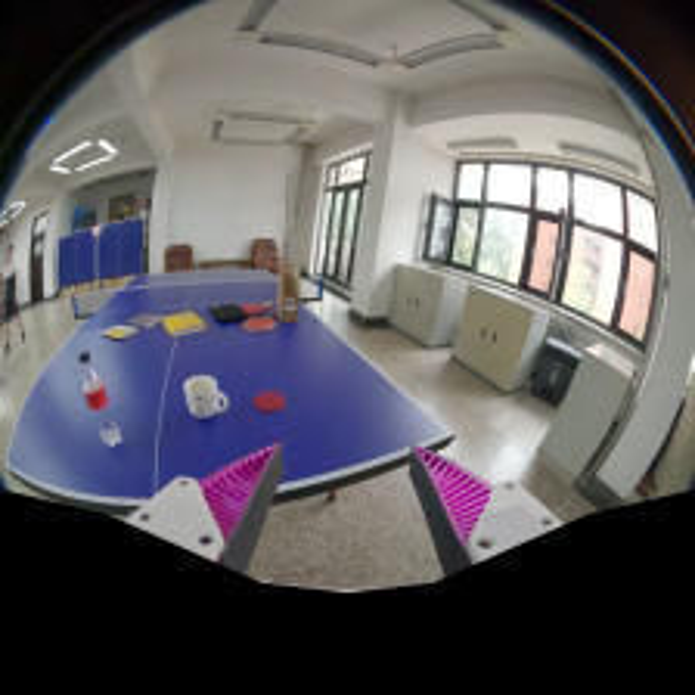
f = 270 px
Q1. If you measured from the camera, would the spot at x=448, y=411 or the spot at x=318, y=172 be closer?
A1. spot at x=448, y=411

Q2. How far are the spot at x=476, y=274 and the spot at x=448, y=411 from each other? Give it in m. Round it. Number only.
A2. 2.5

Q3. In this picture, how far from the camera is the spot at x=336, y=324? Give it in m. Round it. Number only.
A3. 3.8

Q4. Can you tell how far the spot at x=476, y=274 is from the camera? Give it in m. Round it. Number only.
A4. 3.7

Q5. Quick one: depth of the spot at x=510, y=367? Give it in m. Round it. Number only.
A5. 2.4

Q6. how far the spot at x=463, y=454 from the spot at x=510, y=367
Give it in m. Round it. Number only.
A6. 1.2

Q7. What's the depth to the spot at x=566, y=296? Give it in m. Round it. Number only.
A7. 2.5

